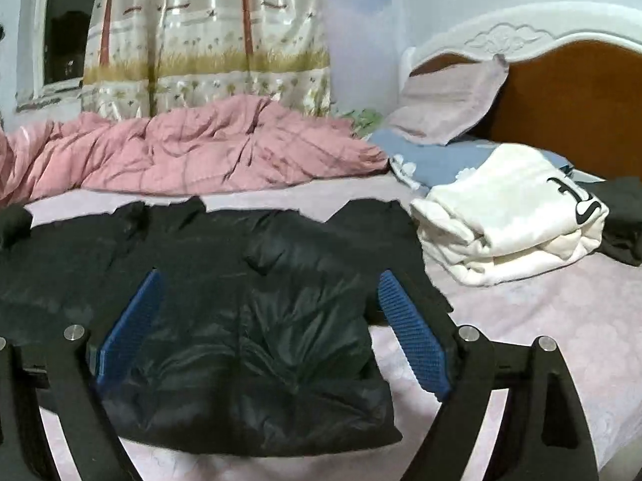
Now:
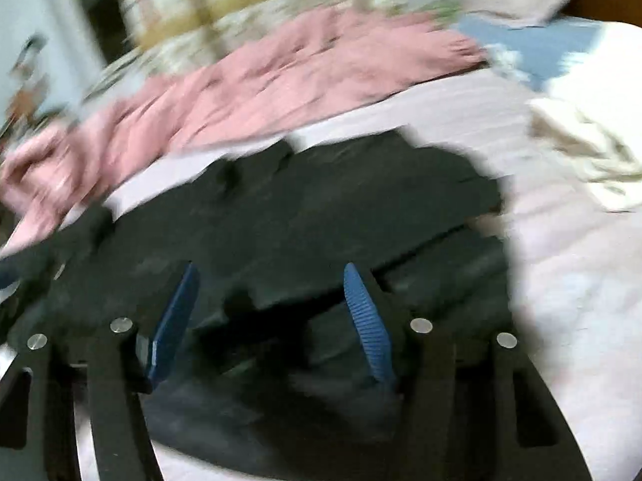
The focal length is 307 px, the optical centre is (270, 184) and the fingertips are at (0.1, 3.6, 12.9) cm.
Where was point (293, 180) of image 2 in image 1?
[197, 235]
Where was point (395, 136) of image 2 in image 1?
[297, 213]
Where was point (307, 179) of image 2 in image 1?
[211, 236]
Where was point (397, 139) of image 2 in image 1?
[299, 215]
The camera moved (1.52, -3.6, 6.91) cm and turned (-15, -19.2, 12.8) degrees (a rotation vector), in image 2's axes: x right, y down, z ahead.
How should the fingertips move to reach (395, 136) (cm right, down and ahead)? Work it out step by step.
Same point in image 1: (297, 213)
Lens distortion: too large to triangulate
Depth ≈ 33.6 cm
Right of the camera ≈ 14.6 cm
Down from the camera ≈ -5.6 cm
Offset = (right, down, depth) − fingertips = (14.6, -5.6, 33.6) − (0.1, 3.6, 12.9) = (14.5, -9.2, 20.7) cm
If I closed now, would that point be between the fingertips? no
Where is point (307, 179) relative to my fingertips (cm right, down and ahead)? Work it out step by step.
Same point in image 1: (211, 236)
Lens distortion: too large to triangulate
Depth ≈ 37.7 cm
Right of the camera = (x − centre x) × depth / focal length = (307 − 270) × 37.7 / 307 = 4.5 cm
Down from the camera = (y − centre y) × depth / focal length = (179 − 184) × 37.7 / 307 = -0.6 cm
Offset = (right, down, depth) − fingertips = (4.5, -0.6, 37.7) − (0.1, 3.6, 12.9) = (4.4, -4.2, 24.8) cm
If I closed now, would that point be between the fingertips? no
